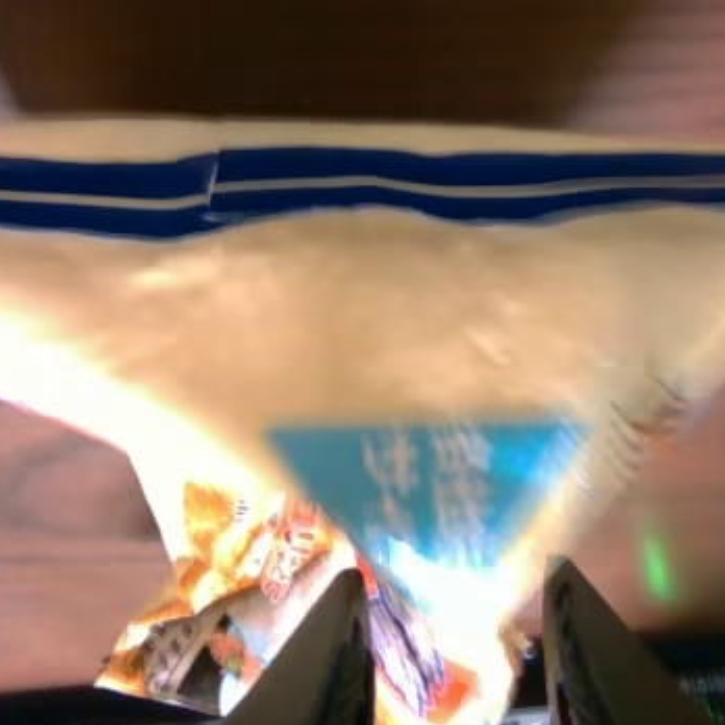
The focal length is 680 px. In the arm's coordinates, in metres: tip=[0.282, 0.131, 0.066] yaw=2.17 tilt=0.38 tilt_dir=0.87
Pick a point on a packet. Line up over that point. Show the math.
Packet: pixel (382, 321)
Going straight down, the gripper lands at: (401, 274)
Gap right in the picture ~ -0.005 m
Gap up in the picture ~ -0.011 m
Picture right, in the arm's axes = (cos(yaw), sin(yaw)) = (cos(2.17), sin(2.17)) = (-0.564, 0.826)
Picture up, in the arm's axes = (-sin(yaw), cos(yaw)) = (-0.826, -0.564)
Move = gap right * picture right + gap up * picture up = -0.005 * (-0.564, 0.826) + (-0.011) * (-0.826, -0.564) = (0.012, 0.002) m
Goal = tip + move = (0.282, 0.131) + (0.012, 0.002) = (0.294, 0.133) m
Length of the move = sqrt(0.012**2 + 0.002**2) = 0.012 m
Lined up already (within 0.02 m)? 0.012 < 0.02, so yes
